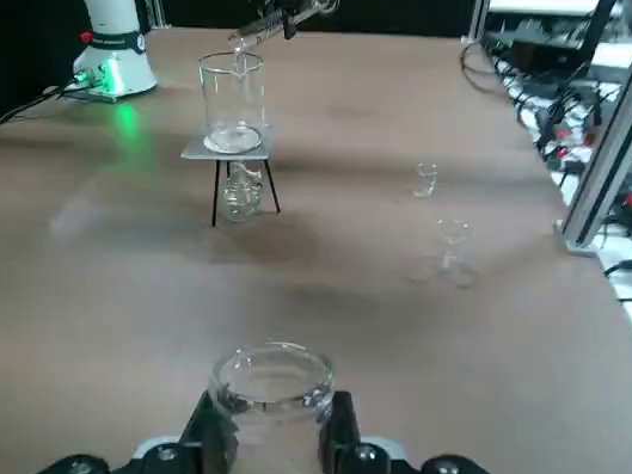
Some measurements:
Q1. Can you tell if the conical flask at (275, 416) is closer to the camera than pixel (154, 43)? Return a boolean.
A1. True

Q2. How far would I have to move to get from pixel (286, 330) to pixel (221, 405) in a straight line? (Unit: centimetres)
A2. 45 cm

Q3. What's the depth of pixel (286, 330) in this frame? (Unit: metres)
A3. 0.57 m

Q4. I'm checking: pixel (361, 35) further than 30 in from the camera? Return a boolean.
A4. True

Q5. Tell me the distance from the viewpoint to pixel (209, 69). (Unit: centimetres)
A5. 62 cm

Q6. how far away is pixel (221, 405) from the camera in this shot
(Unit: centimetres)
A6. 13 cm

